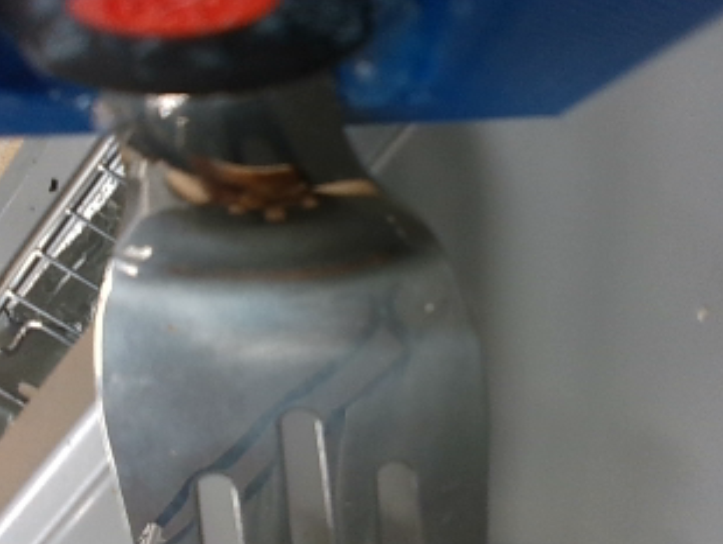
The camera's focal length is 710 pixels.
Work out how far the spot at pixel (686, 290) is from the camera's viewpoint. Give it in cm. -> I'd estimate 12.6cm.
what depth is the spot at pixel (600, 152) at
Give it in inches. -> About 4.5in from the camera.
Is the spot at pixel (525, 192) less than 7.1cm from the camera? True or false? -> false
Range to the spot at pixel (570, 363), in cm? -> Estimated at 13.0cm.
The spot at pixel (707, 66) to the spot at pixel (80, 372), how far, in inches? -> Roughly 4.7in.
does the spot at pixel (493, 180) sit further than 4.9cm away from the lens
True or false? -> true
